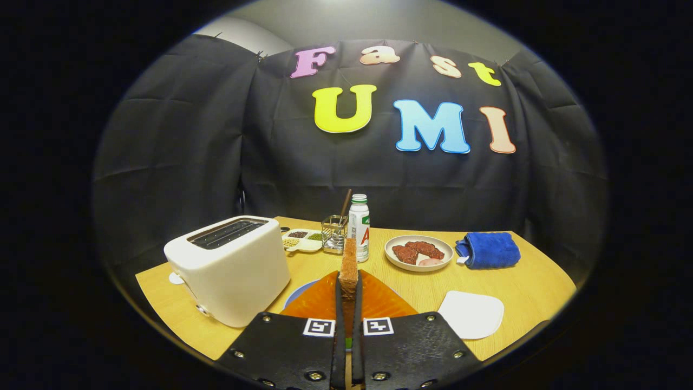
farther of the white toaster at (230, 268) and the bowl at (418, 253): bowl
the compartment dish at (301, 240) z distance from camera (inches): 20
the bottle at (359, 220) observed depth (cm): 41
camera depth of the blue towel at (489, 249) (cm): 34
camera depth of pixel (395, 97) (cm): 65
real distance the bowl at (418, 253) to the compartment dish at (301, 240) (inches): 14
